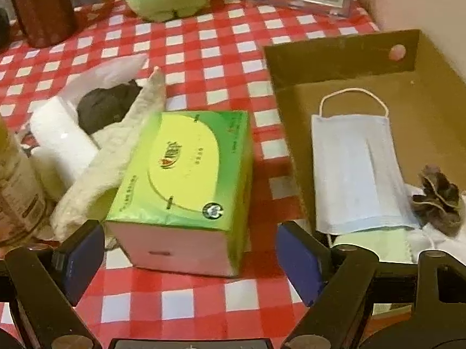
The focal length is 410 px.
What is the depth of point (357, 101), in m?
0.464
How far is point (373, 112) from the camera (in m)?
0.444
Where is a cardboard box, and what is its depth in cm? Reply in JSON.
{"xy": [178, 215], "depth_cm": 29.2}
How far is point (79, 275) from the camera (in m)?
0.109
